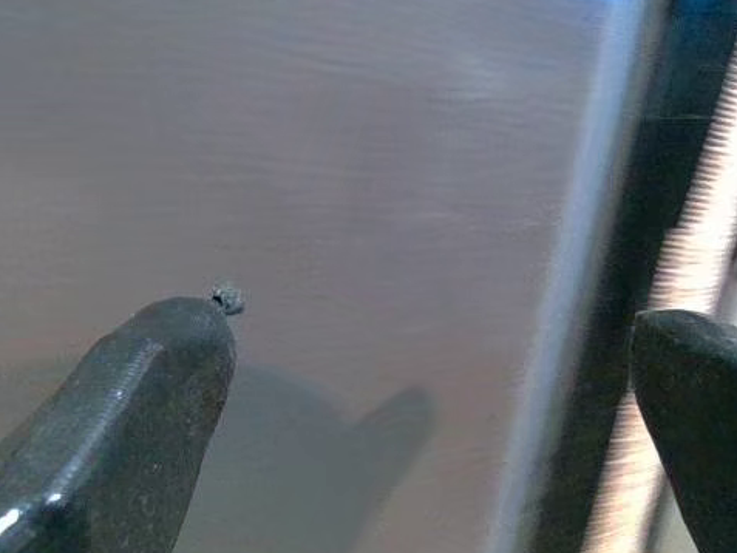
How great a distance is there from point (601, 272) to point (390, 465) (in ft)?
0.22

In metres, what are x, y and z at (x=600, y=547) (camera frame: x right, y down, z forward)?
(0.063, 0.073, 0.170)

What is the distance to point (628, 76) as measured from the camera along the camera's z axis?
0.431 ft

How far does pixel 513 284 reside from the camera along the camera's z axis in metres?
0.14

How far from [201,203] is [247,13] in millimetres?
38

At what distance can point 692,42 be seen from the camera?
131 mm

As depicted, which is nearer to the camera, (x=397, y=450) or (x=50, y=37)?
(x=50, y=37)

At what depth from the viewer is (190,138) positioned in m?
0.13

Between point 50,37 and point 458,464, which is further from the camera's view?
point 458,464

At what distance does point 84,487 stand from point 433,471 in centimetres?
11.0

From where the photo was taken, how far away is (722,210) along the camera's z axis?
0.467 feet

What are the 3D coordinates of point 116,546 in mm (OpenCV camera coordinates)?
(-25, 27, 64)

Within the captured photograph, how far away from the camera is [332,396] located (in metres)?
0.15

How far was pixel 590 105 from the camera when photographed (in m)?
0.13

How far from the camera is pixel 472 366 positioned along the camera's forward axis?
0.486 ft

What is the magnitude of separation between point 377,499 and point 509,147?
90mm

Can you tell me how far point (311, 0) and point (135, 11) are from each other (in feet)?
0.11

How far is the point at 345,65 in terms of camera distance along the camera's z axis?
12.5 cm

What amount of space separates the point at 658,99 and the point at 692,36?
0.047ft

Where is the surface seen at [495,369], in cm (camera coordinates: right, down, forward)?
(3.0, 2.2, 14.9)
